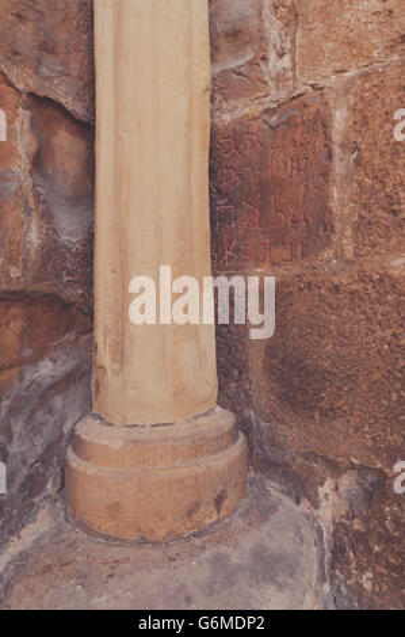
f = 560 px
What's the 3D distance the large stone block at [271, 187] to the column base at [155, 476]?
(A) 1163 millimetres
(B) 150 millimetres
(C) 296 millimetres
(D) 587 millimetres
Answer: (D) 587 millimetres
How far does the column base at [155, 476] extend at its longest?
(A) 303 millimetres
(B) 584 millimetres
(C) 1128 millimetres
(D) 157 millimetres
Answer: (A) 303 millimetres
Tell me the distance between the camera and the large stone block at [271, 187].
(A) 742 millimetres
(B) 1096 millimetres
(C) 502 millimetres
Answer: (B) 1096 millimetres
